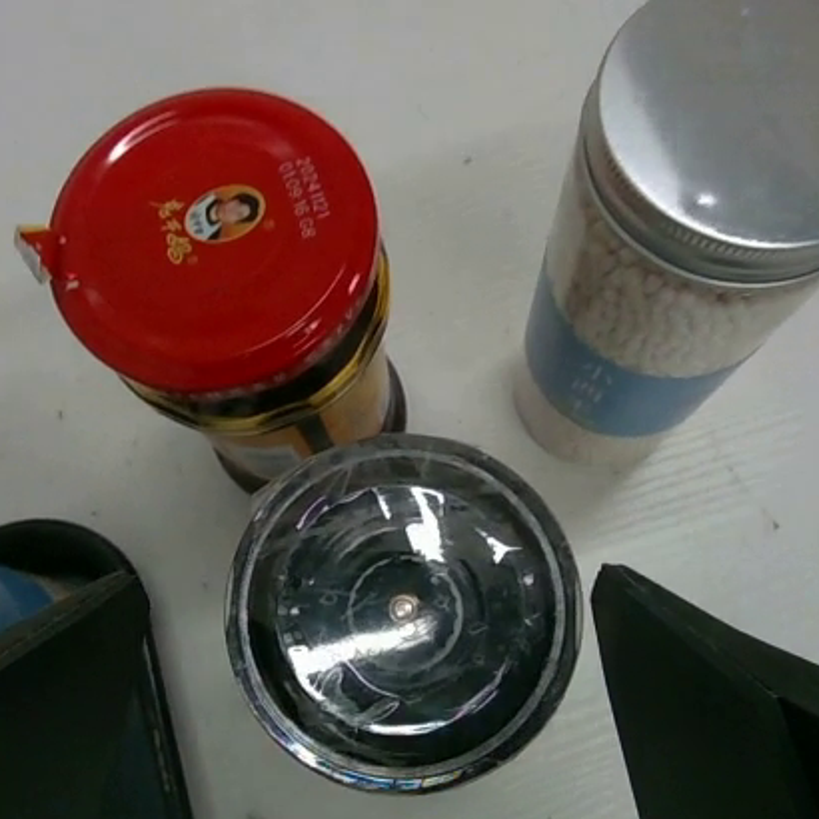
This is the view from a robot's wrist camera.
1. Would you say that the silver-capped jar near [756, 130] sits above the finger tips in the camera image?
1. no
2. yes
2
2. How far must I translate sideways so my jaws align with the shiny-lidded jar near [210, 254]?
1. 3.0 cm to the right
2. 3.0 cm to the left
2
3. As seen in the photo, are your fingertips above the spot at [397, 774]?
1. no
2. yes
2
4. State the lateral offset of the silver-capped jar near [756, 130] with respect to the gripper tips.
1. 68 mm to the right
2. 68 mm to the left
1
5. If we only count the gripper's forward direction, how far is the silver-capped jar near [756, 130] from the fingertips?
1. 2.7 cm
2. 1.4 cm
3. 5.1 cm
3
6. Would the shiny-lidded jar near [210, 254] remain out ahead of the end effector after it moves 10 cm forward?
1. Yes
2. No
2
